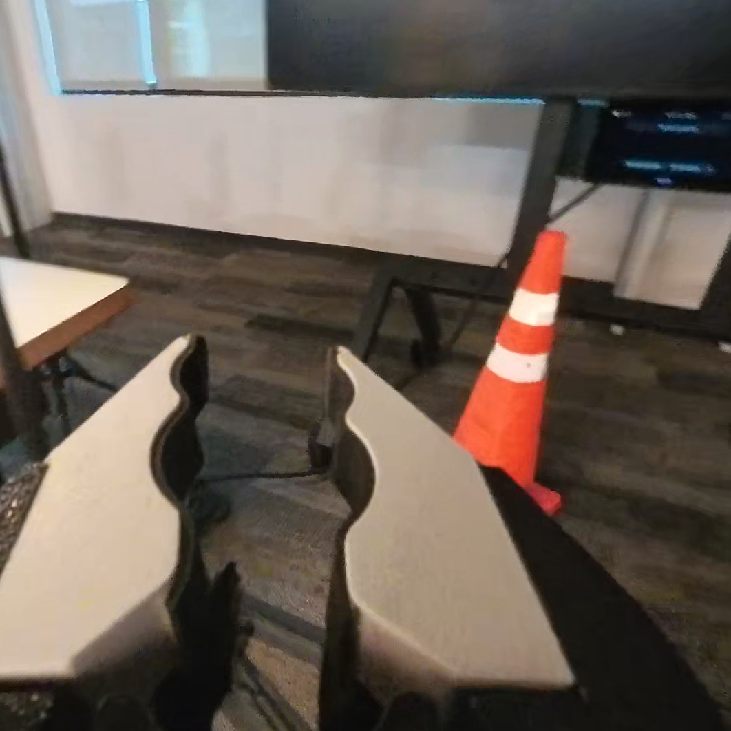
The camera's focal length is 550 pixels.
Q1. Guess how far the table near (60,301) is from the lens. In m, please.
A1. 0.64 m

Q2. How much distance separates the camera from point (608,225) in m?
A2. 2.67 m

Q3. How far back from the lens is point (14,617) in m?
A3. 0.06 m

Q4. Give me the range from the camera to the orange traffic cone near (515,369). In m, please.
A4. 1.22 m

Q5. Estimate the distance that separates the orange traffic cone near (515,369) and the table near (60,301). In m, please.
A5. 0.90 m

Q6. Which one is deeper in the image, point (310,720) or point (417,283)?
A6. point (417,283)

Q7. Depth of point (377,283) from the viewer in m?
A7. 1.56 m

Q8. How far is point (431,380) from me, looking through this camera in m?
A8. 2.00 m

